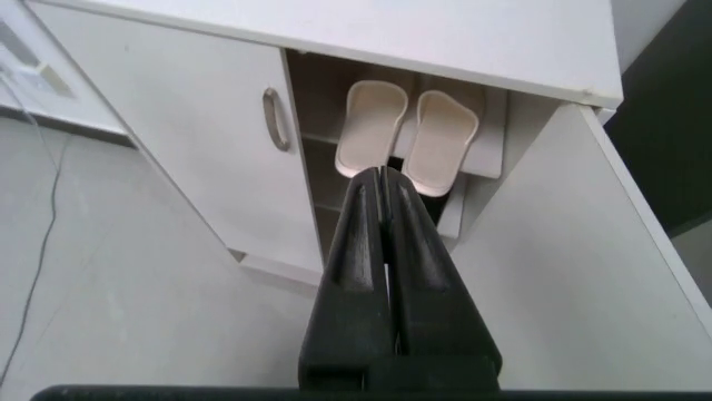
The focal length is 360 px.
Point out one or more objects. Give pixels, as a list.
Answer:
- white slippers [438, 143]

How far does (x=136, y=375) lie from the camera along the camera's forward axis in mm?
918
